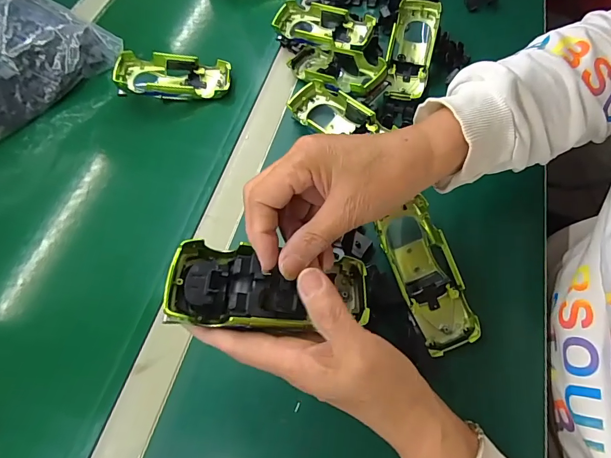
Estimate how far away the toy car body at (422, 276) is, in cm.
33.7
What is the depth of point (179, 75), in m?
0.47
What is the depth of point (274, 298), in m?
0.25
